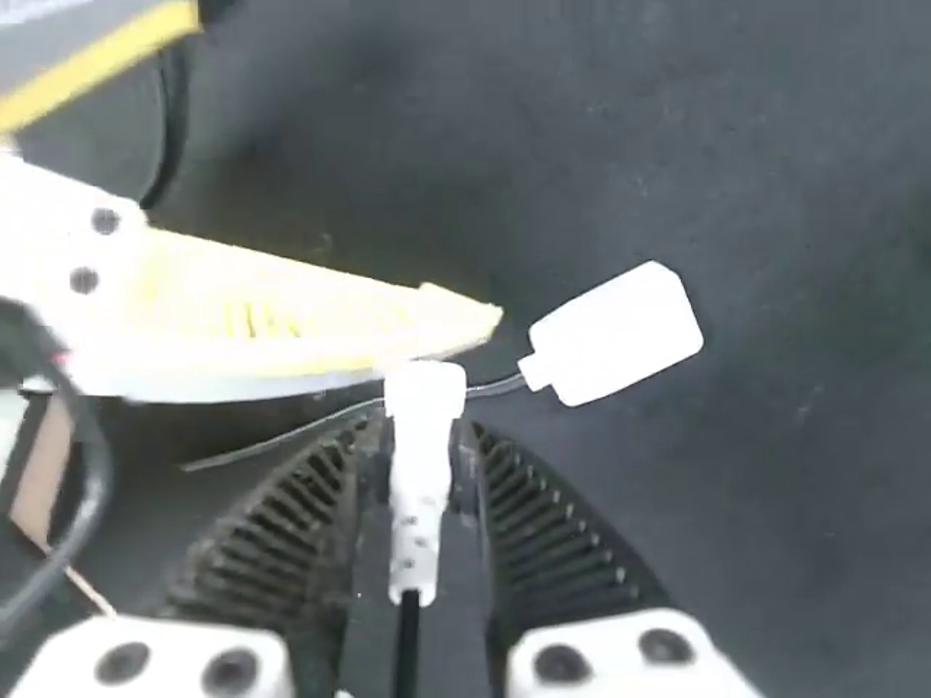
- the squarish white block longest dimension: 2 inches
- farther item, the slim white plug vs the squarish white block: The squarish white block
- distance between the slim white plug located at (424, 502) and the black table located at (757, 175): 6 inches
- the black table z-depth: 8 inches
